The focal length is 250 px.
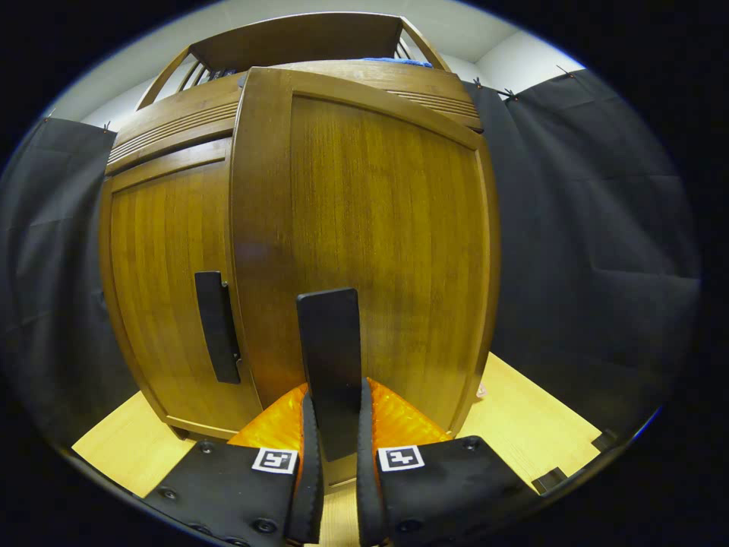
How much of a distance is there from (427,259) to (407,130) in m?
0.137

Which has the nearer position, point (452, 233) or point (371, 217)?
point (371, 217)

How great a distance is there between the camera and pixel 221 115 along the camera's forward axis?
0.660 ft

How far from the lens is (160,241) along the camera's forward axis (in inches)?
8.07

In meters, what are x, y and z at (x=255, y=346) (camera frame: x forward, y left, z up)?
(0.137, 0.068, -0.053)

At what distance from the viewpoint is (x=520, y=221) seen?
2.899 ft

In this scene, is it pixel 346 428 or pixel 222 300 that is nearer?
pixel 346 428

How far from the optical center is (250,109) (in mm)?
111

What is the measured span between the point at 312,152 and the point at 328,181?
1.09 inches

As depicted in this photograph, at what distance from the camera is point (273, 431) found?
7.9cm

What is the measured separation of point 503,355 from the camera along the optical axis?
95.0 centimetres

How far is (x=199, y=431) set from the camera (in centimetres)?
25.8

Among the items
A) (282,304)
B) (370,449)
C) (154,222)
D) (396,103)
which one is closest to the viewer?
(370,449)

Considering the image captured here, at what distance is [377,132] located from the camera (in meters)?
0.171

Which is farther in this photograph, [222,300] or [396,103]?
[222,300]

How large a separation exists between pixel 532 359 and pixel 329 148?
4.013 ft

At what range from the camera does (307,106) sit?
13.8cm

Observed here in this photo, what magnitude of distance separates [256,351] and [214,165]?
230mm

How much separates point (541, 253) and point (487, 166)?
931 mm

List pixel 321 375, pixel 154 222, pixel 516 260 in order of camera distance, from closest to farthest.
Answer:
pixel 321 375, pixel 154 222, pixel 516 260

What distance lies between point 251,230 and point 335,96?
0.140 meters

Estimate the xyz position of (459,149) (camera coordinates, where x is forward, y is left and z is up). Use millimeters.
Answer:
(218, -107, 152)

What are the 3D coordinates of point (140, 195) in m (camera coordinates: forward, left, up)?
(0.188, 0.273, 0.115)
